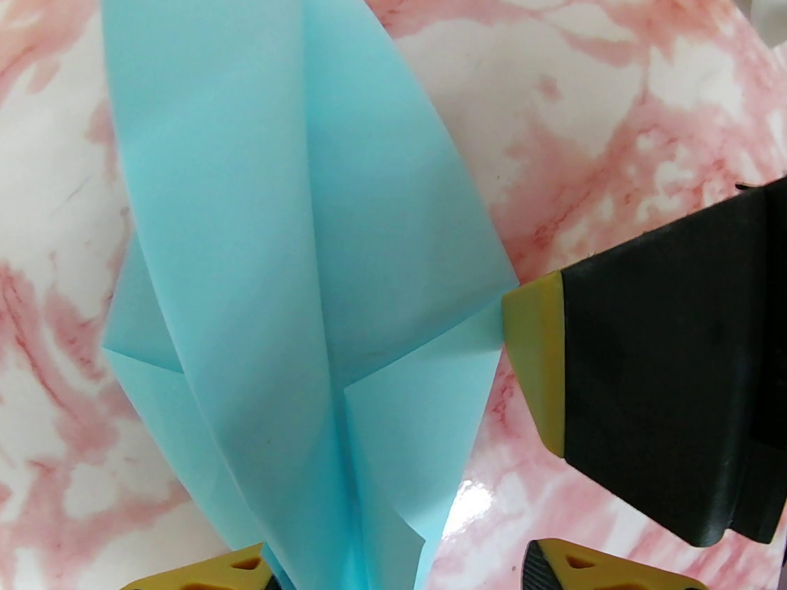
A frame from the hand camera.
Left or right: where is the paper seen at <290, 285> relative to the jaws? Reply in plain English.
That's left.

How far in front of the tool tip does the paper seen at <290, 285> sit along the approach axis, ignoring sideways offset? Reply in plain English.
I'd say 1.2 inches.

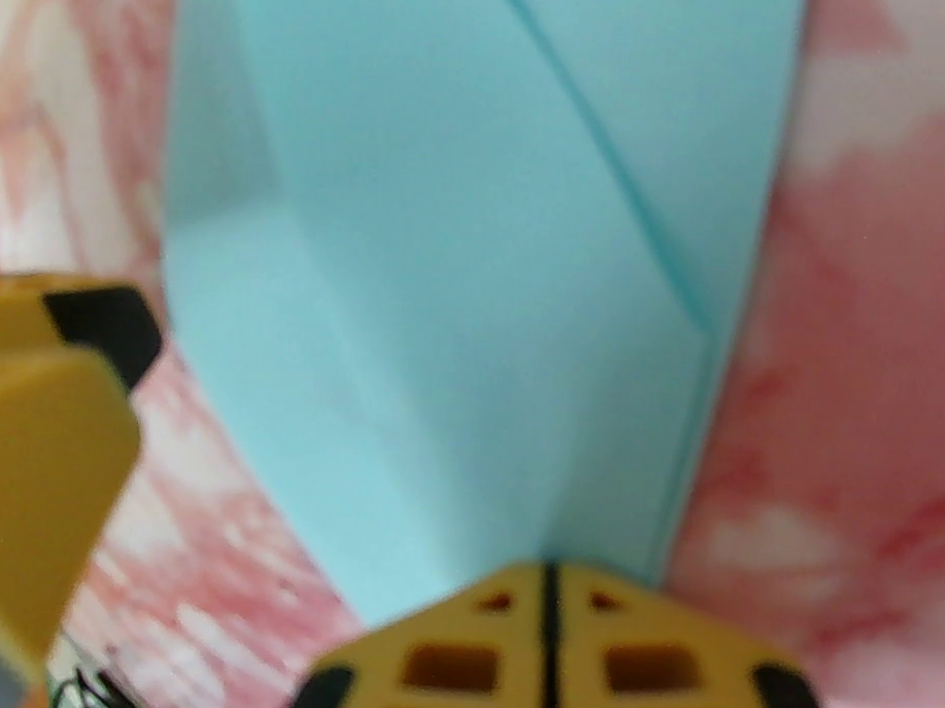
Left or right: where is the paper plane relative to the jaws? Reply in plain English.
That's left.

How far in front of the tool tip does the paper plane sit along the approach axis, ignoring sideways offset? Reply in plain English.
I'd say 0.7 inches.

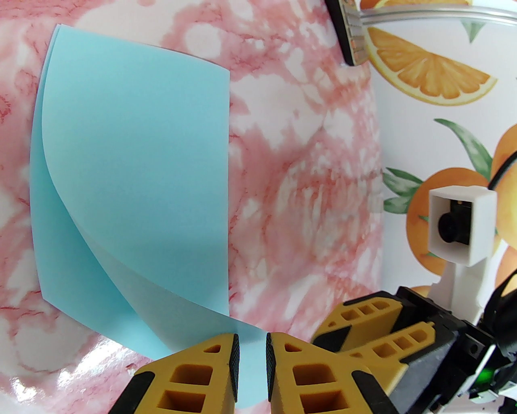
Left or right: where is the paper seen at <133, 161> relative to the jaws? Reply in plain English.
That's left.

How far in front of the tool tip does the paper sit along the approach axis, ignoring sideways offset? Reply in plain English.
I'd say 1.6 inches.

